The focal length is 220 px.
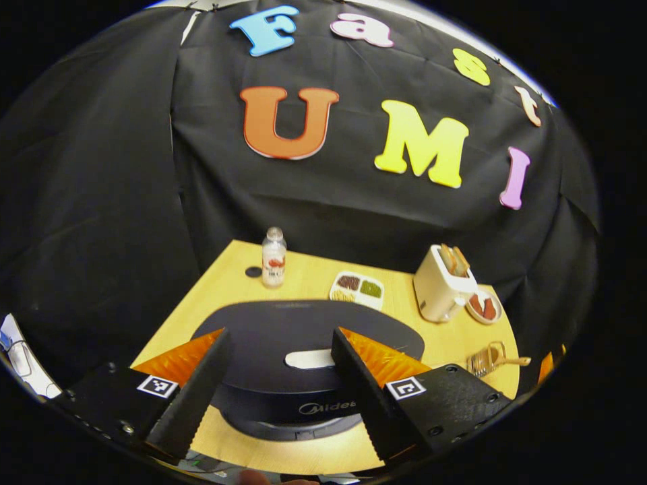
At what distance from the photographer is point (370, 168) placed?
0.664m

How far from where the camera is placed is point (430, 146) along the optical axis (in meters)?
0.612

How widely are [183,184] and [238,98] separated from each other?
0.414 m

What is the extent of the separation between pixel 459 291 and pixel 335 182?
20.72 inches

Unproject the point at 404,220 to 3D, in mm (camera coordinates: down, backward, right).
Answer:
(-90, -747, 299)

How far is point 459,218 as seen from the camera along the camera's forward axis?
729mm

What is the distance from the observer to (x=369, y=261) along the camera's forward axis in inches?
32.83

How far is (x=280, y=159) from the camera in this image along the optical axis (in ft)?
2.122

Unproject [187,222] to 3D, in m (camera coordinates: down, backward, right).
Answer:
(-0.096, -0.754, -0.556)

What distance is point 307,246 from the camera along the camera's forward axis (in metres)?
0.798

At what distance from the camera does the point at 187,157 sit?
0.610m

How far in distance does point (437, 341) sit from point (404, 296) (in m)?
0.197

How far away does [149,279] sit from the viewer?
62.0 cm

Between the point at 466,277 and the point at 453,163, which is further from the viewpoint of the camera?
the point at 453,163

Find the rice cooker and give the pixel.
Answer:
(292,367)

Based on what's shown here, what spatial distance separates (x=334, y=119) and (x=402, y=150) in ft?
0.820

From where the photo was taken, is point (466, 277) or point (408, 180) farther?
point (408, 180)

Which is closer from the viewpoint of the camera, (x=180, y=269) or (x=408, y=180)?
(x=408, y=180)
